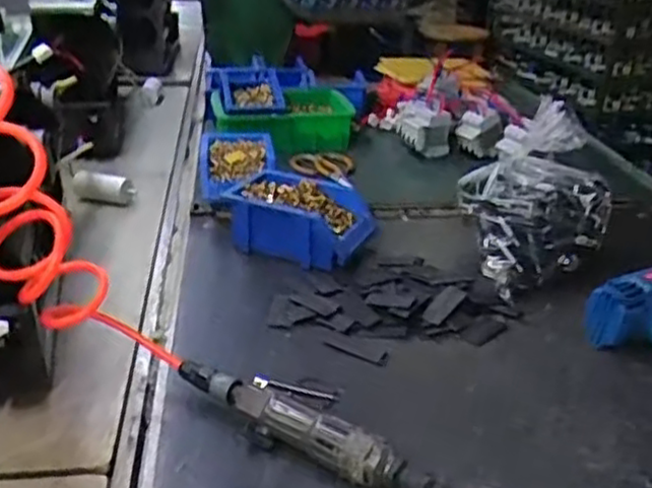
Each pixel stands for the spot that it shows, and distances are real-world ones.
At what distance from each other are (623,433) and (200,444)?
15.04 inches

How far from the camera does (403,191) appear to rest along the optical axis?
125.1 cm

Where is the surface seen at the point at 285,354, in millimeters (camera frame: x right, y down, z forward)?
(-42, 117, 755)

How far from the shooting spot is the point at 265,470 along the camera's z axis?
1.954 ft

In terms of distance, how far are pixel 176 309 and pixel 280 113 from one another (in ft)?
1.67

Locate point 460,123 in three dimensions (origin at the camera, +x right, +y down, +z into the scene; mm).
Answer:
(241, -216, 1278)

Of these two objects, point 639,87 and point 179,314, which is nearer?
point 179,314

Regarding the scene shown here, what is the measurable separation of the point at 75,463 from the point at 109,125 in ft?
2.49

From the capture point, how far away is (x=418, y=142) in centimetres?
124.6

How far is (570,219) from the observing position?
87.0 cm

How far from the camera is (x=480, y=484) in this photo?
0.59 metres

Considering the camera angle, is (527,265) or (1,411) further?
(527,265)

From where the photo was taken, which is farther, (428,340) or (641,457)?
(428,340)

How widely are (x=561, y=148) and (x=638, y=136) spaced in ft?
4.94

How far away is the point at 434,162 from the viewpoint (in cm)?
124.5

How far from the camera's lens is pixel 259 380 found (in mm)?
638

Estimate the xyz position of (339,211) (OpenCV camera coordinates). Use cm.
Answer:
(1.8, -4.3, 94.8)

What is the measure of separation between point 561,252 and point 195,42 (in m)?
1.67

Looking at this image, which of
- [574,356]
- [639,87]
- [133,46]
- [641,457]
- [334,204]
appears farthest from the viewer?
[639,87]

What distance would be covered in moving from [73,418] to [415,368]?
338 mm

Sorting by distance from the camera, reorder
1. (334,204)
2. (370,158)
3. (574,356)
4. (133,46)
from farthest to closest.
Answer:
(133,46) → (370,158) → (334,204) → (574,356)

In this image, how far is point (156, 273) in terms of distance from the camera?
35.21 inches

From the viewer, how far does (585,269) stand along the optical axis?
2.848ft
